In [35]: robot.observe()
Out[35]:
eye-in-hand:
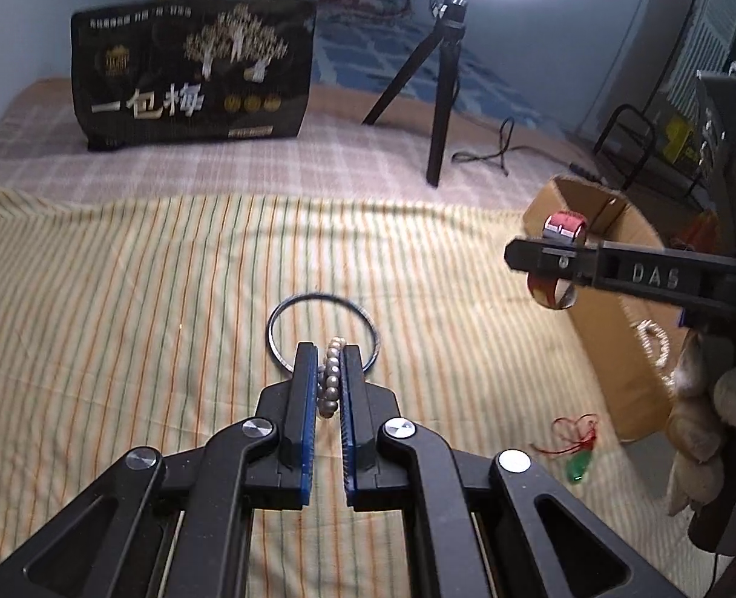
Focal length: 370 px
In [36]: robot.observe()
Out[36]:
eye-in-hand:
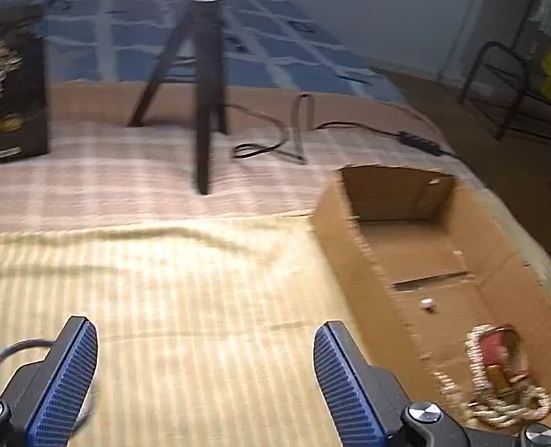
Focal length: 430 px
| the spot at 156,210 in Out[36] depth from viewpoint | 0.35 m |
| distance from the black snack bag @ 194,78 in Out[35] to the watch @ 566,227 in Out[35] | 0.33 m |
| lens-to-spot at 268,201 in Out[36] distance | 0.41 m |
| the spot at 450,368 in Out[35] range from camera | 0.25 m |
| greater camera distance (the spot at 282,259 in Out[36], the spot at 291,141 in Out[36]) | the spot at 291,141 in Out[36] |
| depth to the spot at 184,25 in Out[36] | 0.35 m |
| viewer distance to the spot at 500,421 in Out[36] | 0.27 m |
